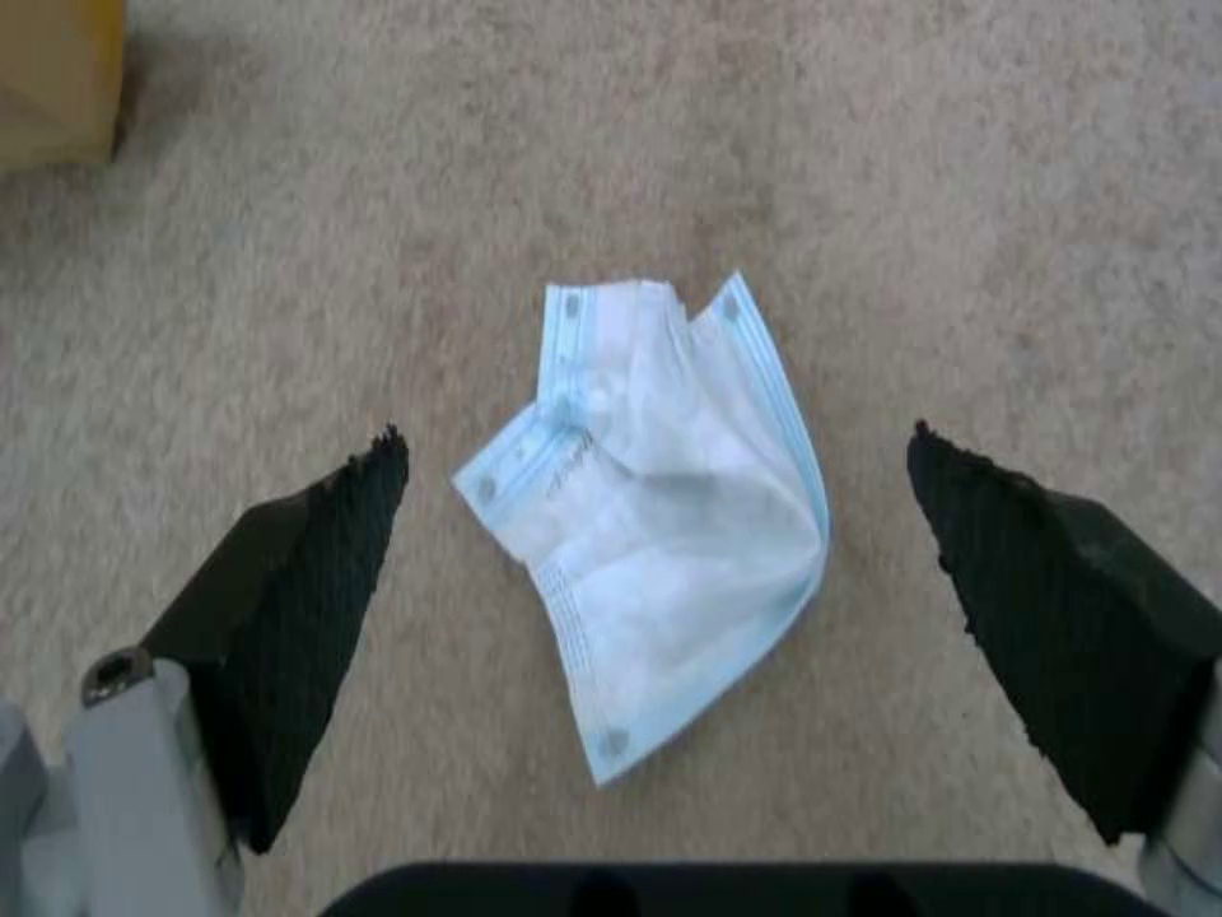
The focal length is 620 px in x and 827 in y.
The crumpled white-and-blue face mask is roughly 9.3 cm across.
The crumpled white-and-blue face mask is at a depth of 18.3 cm.
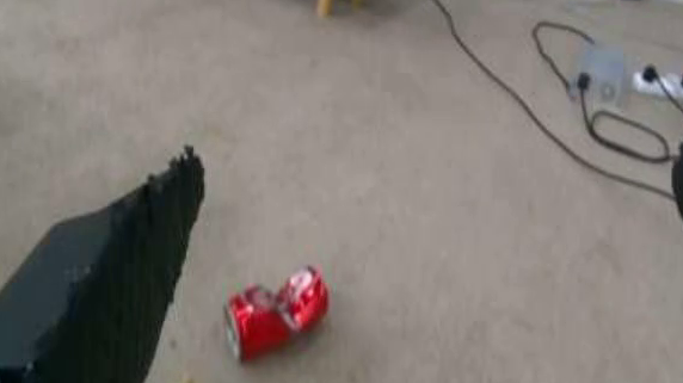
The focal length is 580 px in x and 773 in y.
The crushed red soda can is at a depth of 68.8 cm.
